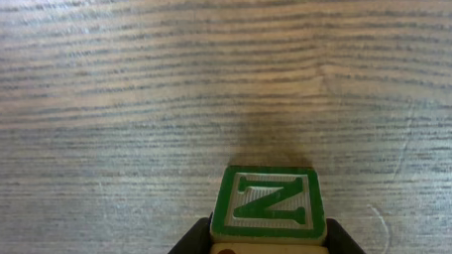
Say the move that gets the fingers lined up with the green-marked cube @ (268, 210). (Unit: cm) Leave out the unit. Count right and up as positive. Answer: (0.0, 1.3)
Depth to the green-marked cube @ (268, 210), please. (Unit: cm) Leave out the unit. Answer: 8.5
